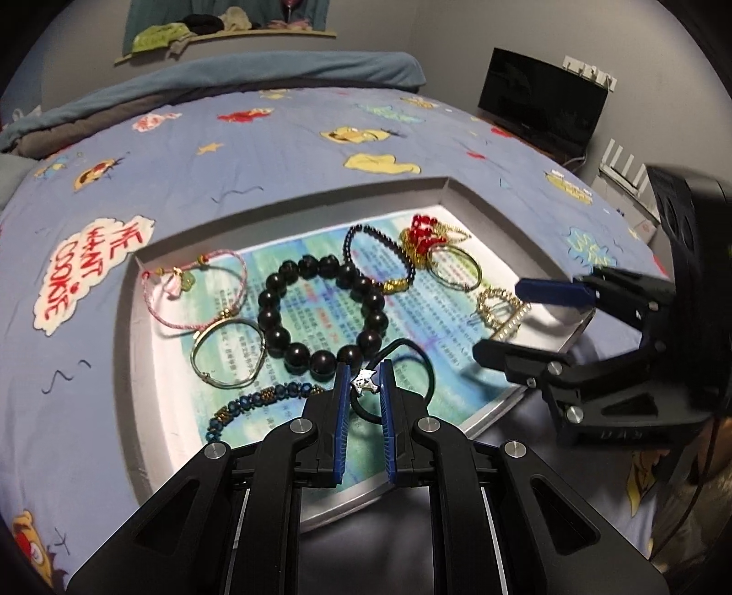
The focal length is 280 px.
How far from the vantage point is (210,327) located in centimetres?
15.3

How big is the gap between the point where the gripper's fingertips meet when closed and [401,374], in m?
0.03

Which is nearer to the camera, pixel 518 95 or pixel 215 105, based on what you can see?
pixel 215 105

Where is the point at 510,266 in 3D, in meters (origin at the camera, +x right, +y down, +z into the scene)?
(0.129, -0.032, 0.227)

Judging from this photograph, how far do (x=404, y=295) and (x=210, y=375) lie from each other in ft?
0.44

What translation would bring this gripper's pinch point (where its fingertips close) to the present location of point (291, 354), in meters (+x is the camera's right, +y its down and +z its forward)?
(-0.039, -0.008, 0.013)

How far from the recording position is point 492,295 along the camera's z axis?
0.669 ft

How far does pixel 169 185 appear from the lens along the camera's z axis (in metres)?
0.26

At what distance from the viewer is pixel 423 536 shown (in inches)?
3.84

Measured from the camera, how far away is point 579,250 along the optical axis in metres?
0.28

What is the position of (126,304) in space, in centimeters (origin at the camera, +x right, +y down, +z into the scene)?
(-15.0, 0.1, 12.9)

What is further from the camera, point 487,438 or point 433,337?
point 433,337

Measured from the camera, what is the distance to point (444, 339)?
175mm

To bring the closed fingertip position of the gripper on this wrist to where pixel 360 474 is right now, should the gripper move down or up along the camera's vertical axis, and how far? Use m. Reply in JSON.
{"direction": "down", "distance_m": 0.047}

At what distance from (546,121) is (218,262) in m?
1.58

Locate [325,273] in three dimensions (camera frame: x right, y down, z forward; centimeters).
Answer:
(-2.8, -2.0, 19.3)

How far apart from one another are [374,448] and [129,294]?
175 mm

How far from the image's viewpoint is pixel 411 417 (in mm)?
85

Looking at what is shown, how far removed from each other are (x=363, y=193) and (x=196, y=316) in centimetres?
16.2

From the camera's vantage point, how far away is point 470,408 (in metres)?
0.14

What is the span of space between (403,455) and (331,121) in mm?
568

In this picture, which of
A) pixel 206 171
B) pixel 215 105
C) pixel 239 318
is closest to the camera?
pixel 239 318

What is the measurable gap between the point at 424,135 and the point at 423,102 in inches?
18.70

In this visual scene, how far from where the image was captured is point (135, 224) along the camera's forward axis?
0.21 metres

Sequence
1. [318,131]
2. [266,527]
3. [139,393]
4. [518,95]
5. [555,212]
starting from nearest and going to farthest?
[266,527], [139,393], [555,212], [318,131], [518,95]

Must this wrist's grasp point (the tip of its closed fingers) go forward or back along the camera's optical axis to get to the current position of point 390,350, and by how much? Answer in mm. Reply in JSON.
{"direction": "forward", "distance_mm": 32}

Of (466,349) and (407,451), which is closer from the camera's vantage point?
(407,451)
